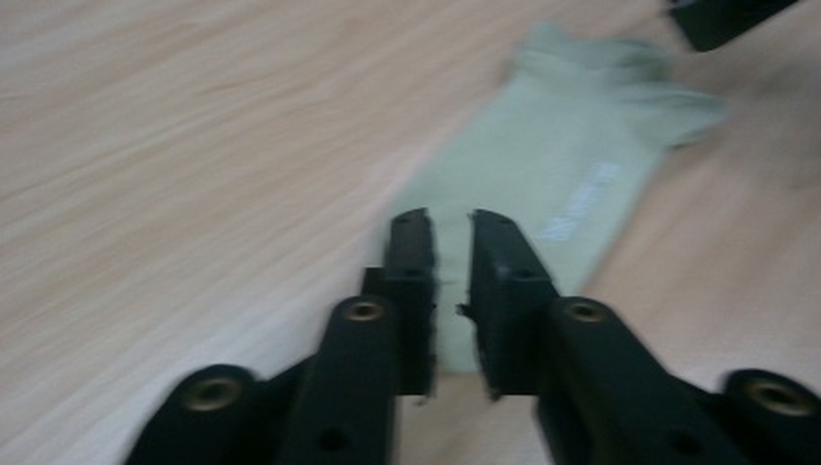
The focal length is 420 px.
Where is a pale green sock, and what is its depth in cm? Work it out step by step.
Position in the image: (550, 161)
Edge pixels: (461, 133), (604, 252)
Span in the image = sqrt((604 - 461)**2 + (252 - 133)**2) = 186 px
Real span ~ 8.1 cm
Distance from the camera = focal length * real span / span in the image = 420 * 8.1 / 186 = 18.3 cm
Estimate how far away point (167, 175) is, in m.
0.187
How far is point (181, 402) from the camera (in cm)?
5.9
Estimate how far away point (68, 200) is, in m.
0.180
